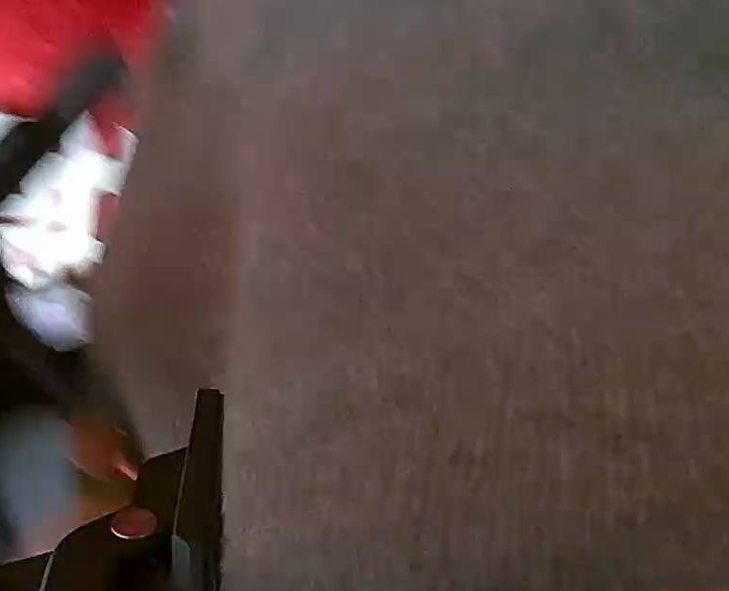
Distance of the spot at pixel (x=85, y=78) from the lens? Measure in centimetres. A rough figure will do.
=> 14 cm.
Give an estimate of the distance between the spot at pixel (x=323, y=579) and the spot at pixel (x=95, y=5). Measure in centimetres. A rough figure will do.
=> 35 cm.
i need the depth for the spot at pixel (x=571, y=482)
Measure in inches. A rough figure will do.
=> 3 in.
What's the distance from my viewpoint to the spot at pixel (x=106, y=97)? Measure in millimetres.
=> 149 mm.
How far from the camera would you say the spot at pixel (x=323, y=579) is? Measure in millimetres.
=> 73 mm.
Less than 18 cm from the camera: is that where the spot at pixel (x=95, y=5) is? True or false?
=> False.
